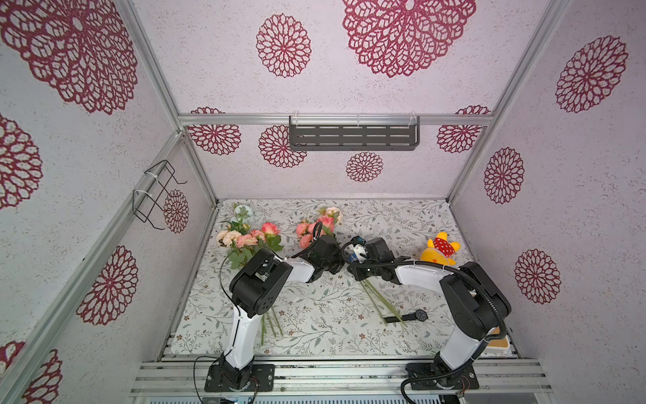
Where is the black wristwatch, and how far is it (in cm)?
(421, 315), 87.2 cm
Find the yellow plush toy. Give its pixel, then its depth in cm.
(439, 250), 97.1 cm
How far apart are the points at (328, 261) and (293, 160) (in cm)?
50.7
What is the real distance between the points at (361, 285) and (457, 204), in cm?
71.4
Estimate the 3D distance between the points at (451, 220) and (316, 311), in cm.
75.4
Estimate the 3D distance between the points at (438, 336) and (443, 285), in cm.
43.7
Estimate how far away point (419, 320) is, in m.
0.863
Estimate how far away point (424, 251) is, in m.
0.981
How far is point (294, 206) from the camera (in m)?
1.215
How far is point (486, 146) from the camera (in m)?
1.023
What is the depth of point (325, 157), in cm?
110.2
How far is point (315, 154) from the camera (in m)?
1.092
